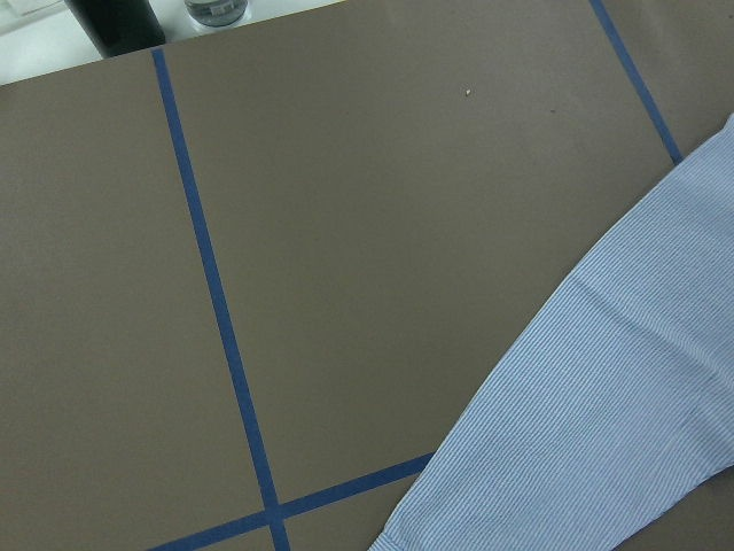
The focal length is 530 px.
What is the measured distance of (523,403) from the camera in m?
0.396

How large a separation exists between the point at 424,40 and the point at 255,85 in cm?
15.8

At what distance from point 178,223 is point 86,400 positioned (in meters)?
0.150

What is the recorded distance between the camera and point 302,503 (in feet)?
1.237

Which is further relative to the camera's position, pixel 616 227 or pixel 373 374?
pixel 616 227

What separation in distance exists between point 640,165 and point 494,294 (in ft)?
0.574

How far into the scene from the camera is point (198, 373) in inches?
15.70

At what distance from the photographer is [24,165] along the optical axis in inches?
17.35

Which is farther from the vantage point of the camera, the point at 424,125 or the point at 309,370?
the point at 424,125

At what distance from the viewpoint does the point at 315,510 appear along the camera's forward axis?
37.6 centimetres

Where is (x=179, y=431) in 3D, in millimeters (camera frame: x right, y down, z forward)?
(-137, 111, 388)

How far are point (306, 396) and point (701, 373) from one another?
0.299 meters

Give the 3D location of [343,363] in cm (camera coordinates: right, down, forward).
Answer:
(-1.8, 6.4, 40.4)

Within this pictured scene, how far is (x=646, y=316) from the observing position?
0.418 metres

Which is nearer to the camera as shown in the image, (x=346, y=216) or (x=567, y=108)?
(x=346, y=216)

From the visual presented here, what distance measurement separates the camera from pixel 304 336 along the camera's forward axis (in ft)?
1.340

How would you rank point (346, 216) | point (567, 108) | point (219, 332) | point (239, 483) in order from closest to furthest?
point (239, 483), point (219, 332), point (346, 216), point (567, 108)

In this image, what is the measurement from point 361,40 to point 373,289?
23.2 centimetres

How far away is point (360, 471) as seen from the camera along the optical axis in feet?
1.259

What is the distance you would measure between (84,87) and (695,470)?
0.578 meters

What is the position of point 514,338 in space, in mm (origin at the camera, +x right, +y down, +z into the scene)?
(113, 46, 413)

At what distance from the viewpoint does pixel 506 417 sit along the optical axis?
0.391m

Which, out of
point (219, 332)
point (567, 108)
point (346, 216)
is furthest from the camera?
point (567, 108)
